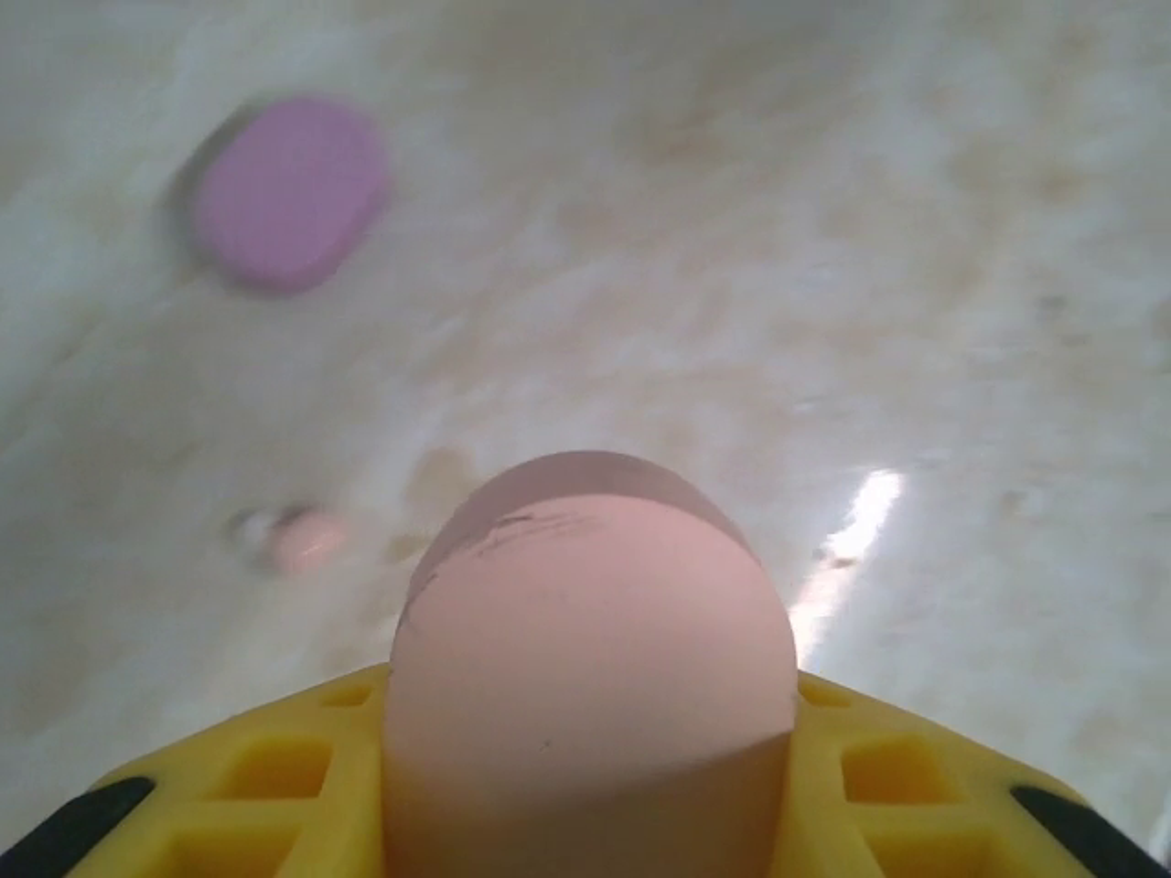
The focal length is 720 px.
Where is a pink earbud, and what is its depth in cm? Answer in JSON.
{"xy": [302, 536], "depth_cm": 20.1}
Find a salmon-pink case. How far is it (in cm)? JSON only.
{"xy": [590, 677], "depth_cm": 6.6}
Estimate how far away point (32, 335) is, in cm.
20.5
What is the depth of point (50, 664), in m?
0.194
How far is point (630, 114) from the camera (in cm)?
25.7
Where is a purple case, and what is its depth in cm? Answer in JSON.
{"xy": [290, 192], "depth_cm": 20.4}
